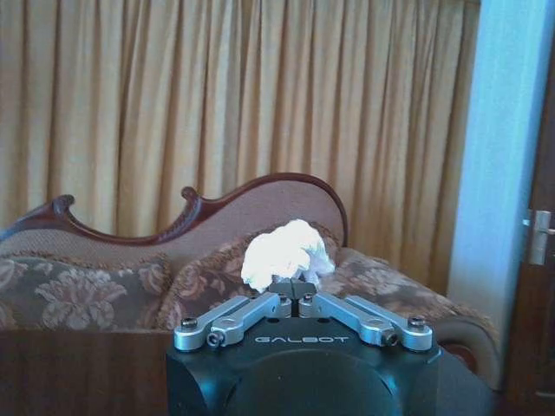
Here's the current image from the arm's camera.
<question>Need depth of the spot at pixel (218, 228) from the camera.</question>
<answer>163.5 cm</answer>
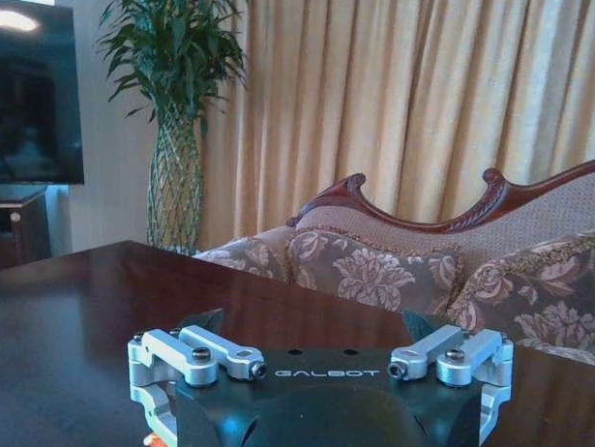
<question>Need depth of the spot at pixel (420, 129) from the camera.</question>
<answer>213.7 cm</answer>
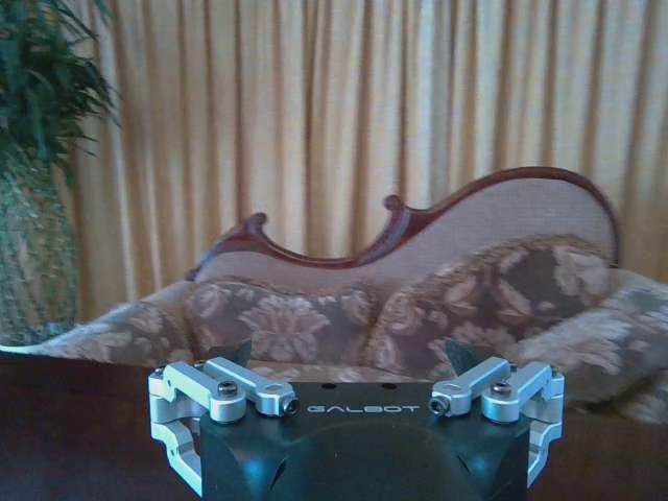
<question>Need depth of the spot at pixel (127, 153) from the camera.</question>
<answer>236.5 cm</answer>
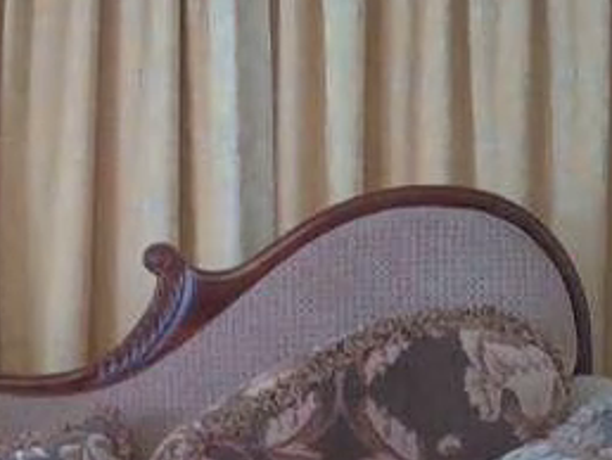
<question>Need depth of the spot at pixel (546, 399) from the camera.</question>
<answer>157.4 cm</answer>
